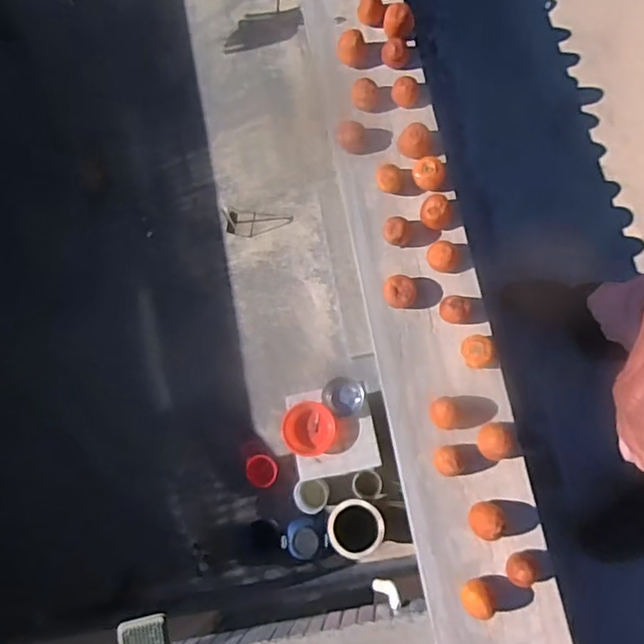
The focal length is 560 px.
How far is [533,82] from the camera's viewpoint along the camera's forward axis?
1.337 metres

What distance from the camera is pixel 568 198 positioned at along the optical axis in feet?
4.169

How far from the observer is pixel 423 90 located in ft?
3.336

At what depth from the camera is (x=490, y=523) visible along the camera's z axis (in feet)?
2.685

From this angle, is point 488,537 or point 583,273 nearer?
point 488,537

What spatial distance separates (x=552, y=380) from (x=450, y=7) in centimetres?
94.8

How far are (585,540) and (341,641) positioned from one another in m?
1.503

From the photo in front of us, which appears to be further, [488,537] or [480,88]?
[480,88]

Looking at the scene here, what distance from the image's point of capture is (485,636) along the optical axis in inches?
32.85

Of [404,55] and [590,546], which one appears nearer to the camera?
[404,55]

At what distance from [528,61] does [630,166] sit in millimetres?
351

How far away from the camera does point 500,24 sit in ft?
4.545

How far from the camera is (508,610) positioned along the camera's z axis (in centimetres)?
83.5

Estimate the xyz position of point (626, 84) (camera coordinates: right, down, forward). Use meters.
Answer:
(0.723, -0.564, 1.335)

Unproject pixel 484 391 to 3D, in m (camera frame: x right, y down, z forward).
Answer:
(0.261, 0.112, 0.903)

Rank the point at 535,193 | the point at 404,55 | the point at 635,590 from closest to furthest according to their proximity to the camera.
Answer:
the point at 404,55 → the point at 635,590 → the point at 535,193

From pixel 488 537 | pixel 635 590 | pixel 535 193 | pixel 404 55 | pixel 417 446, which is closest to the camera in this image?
pixel 488 537

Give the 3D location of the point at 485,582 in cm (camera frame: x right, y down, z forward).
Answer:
(24.0, 38.4, 82.8)

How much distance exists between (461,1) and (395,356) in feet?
3.293

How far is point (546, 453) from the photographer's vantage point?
3.870 ft

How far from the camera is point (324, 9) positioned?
106.4cm

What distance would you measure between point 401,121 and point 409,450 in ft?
1.914

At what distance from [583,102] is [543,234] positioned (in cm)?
35.7
